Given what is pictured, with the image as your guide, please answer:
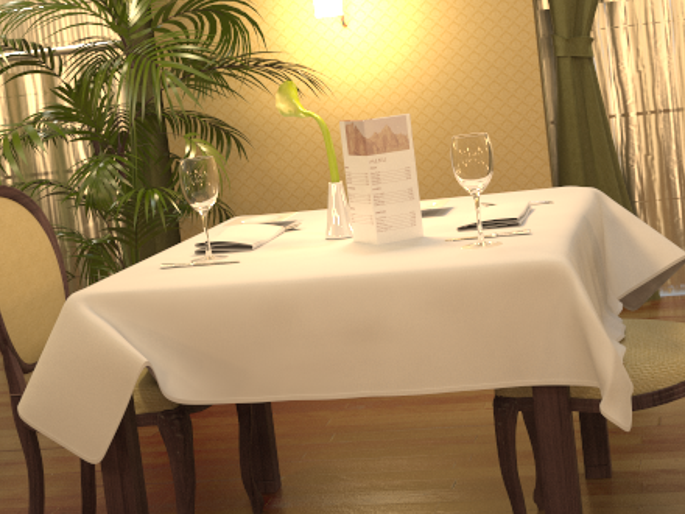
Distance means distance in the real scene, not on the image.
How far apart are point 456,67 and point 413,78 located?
190mm

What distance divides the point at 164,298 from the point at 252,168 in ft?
10.7

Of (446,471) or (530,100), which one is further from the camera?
(530,100)

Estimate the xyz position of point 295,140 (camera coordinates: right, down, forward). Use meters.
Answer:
(-0.20, -0.50, 5.93)

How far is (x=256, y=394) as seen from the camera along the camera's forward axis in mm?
2768

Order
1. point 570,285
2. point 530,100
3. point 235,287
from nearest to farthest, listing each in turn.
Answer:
point 570,285, point 235,287, point 530,100

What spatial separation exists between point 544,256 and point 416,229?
49 cm

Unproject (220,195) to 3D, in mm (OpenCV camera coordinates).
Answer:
(-534, -271, 6052)

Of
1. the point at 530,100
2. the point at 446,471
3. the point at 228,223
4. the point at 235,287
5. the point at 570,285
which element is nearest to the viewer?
the point at 570,285

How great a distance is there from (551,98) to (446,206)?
2424 mm

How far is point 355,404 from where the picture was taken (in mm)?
4685

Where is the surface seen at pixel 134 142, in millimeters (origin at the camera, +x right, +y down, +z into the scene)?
(-818, -452, 5440)

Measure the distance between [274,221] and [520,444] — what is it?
107 centimetres

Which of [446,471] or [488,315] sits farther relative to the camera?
[446,471]

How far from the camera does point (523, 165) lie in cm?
572

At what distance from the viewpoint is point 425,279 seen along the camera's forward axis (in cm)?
265

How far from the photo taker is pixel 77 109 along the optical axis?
17.3ft

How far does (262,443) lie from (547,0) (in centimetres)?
277

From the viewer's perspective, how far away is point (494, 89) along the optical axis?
570 cm

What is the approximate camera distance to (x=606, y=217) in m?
3.54

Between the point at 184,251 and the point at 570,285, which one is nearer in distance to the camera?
the point at 570,285

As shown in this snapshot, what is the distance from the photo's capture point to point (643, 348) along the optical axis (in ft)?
9.70

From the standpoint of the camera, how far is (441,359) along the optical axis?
267 cm
